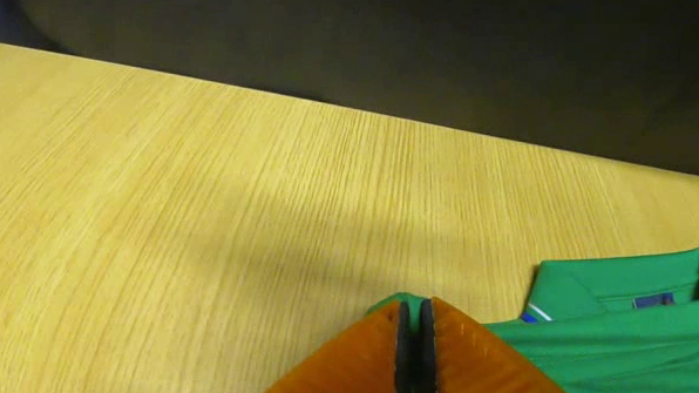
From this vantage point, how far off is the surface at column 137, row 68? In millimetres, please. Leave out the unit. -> 243
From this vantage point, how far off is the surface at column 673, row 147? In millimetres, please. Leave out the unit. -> 216
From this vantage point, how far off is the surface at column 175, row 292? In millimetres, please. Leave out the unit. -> 159
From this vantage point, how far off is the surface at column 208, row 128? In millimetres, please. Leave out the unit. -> 221
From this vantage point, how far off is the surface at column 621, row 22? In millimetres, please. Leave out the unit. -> 141
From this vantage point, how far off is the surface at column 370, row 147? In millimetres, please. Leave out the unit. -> 223
